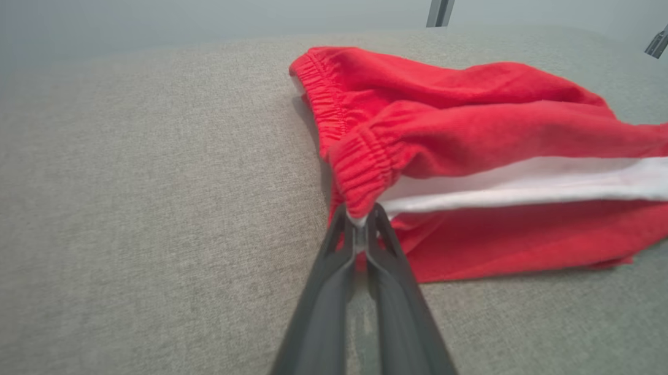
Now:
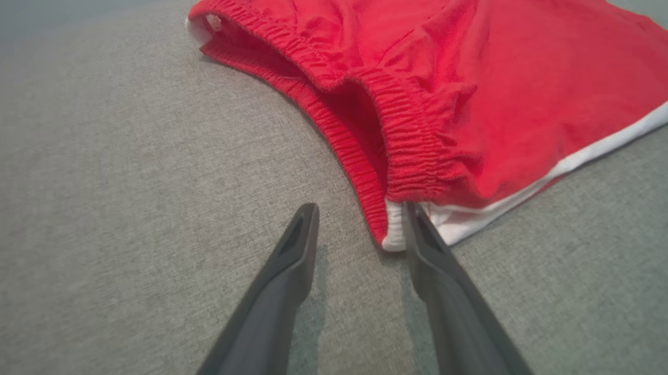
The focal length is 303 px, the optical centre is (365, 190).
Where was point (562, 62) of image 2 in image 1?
hidden
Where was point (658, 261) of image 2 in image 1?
out of view
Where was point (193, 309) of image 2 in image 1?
out of view
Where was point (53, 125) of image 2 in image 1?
[94, 192]
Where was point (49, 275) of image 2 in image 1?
[82, 371]
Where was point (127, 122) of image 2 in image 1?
[169, 202]
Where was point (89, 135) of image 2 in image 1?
[130, 210]
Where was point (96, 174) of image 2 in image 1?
[135, 259]
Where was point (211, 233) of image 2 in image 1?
[241, 345]
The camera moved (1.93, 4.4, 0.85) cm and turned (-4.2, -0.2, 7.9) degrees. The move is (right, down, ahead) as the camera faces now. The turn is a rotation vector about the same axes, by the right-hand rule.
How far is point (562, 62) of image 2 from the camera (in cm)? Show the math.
In image 1: hidden, so can't triangulate
Depth by eye ≈ 19.5 cm
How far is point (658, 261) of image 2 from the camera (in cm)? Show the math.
In image 1: out of view, so can't triangulate
Depth by eye ≈ 12.9 cm
